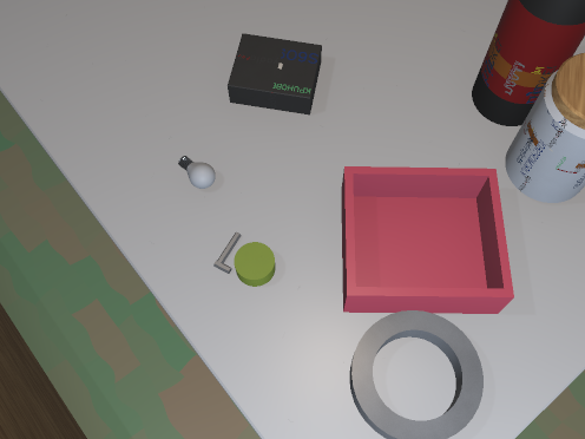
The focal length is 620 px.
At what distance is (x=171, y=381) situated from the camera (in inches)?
52.85

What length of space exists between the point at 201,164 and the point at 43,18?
0.945 ft

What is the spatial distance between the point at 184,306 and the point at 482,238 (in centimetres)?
28.8

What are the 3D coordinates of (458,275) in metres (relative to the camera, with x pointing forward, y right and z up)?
(0.573, 0.156, -0.053)

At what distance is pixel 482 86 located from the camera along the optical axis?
63.2 centimetres

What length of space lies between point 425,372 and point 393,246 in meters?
0.122

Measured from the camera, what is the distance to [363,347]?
524 mm

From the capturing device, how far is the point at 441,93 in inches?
26.31

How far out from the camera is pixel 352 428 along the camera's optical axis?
1.700 feet

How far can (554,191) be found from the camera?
0.582 m

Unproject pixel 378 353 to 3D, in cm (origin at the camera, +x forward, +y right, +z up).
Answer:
(54.6, 7.6, -11.9)

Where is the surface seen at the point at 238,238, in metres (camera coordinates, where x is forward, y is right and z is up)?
(0.592, -0.051, -0.019)

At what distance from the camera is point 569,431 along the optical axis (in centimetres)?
128.6

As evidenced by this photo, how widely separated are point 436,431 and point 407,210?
0.693 feet

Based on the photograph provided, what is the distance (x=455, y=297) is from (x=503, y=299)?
0.041m

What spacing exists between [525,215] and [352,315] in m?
0.204

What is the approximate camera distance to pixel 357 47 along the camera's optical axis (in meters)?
0.697

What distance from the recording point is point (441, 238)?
0.590 metres
